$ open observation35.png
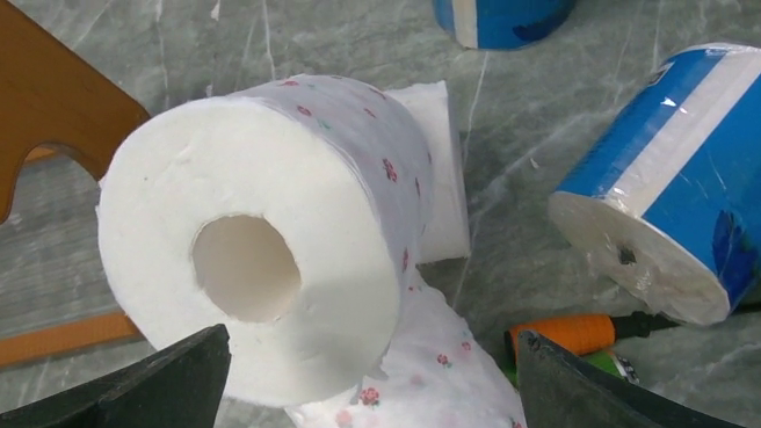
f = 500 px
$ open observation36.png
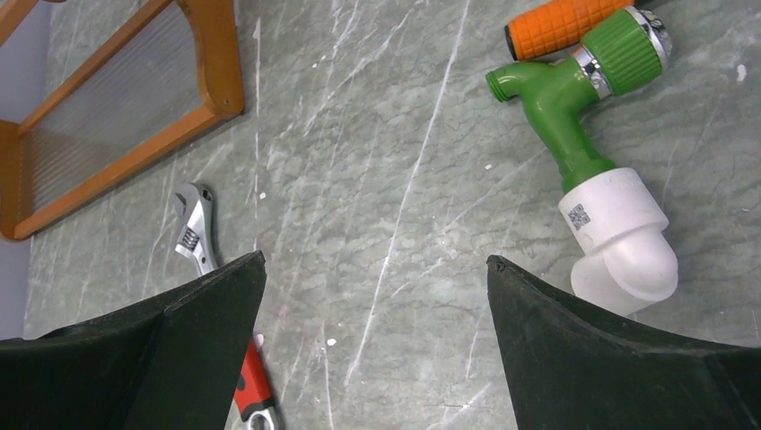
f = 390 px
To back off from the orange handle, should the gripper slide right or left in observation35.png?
left
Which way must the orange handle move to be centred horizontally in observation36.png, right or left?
left
